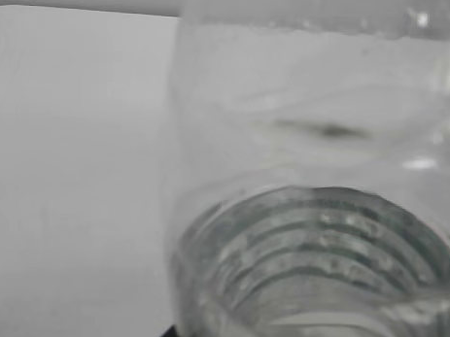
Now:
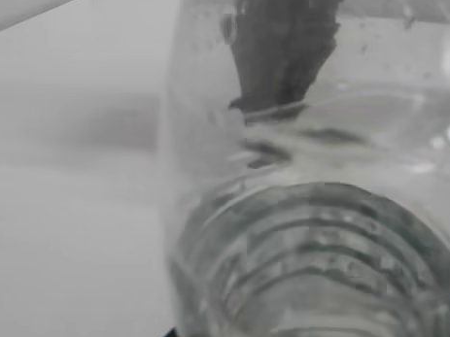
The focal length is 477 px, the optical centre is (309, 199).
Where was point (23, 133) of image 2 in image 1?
out of view
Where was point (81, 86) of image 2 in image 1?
out of view
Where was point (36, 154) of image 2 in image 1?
out of view
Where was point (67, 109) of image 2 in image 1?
out of view
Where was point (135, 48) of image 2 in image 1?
[16, 75]
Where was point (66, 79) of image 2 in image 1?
out of view
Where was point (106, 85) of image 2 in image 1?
out of view
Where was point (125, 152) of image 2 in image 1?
out of view
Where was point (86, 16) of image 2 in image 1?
out of view
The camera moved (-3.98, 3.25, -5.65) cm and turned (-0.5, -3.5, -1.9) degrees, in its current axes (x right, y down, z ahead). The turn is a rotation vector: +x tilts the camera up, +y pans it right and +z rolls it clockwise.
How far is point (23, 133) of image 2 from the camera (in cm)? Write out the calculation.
In image 1: out of view, so can't triangulate
Depth by eye ≈ 29.0 cm
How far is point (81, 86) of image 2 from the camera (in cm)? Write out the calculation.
In image 1: out of view, so can't triangulate
Depth by eye ≈ 35.3 cm
